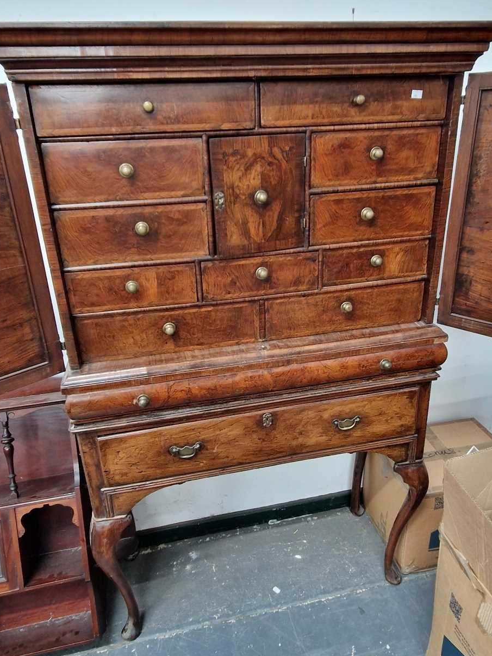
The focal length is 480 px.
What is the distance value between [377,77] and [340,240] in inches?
17.5

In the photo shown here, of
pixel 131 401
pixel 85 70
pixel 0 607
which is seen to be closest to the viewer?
pixel 85 70

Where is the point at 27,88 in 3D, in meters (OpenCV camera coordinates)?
(-0.51, -0.56, 1.13)

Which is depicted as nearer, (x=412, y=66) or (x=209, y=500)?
(x=412, y=66)

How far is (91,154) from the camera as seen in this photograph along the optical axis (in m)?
1.20

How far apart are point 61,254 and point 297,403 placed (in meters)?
0.82

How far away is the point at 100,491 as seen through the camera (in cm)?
145

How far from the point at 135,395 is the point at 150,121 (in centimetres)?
73

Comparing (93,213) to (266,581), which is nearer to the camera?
(93,213)

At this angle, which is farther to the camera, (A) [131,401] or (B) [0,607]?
(B) [0,607]

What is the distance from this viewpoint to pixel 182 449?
146cm

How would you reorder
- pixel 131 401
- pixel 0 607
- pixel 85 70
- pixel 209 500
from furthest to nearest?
pixel 209 500
pixel 0 607
pixel 131 401
pixel 85 70

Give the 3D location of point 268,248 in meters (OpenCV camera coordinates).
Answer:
(0.07, -0.23, 1.39)

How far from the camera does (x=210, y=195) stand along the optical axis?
130 centimetres

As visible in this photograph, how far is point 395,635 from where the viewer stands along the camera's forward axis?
71.4 inches

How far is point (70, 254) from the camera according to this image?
128 cm

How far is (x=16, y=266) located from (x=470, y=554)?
4.89 feet

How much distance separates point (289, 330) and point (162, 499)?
3.83 ft

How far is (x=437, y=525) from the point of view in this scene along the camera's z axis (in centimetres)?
197

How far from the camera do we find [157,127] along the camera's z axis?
122cm

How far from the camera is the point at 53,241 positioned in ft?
4.07

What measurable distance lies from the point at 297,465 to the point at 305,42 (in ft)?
5.83

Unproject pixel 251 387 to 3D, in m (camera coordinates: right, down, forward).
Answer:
(0.02, 0.18, 1.44)
